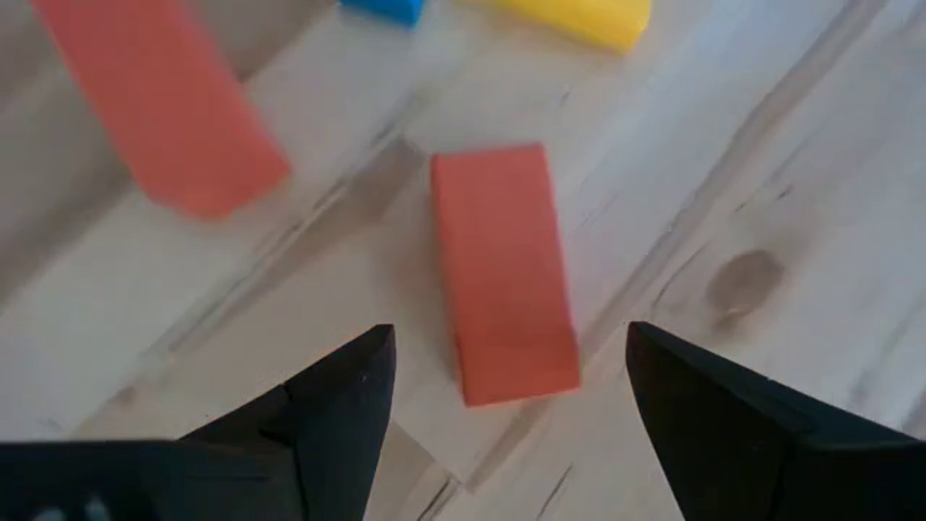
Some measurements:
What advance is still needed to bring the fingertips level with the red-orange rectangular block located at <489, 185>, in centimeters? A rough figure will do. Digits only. 2
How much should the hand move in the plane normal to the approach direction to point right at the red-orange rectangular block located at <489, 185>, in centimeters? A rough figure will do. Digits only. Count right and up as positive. (-1, 3)
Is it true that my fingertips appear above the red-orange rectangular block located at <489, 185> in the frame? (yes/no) No
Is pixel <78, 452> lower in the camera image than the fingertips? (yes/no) Yes
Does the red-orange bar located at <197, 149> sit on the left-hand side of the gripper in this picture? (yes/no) Yes
